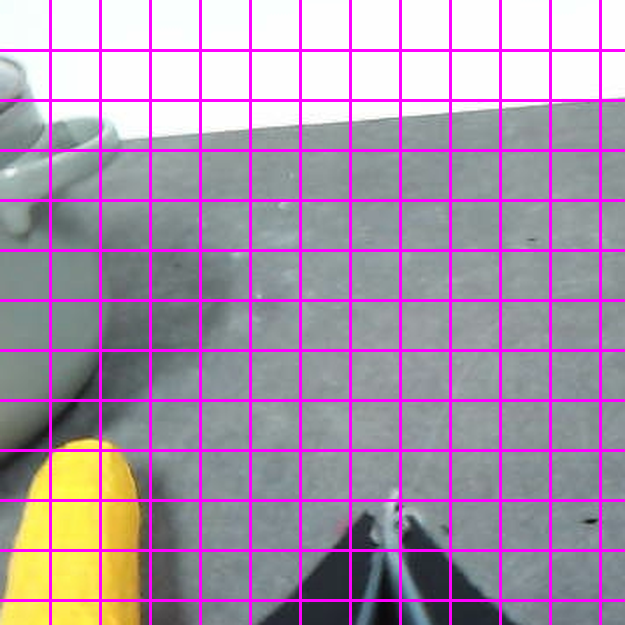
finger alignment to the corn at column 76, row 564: Left: 10 cm, down: 7 cm
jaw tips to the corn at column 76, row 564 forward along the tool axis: 9 cm
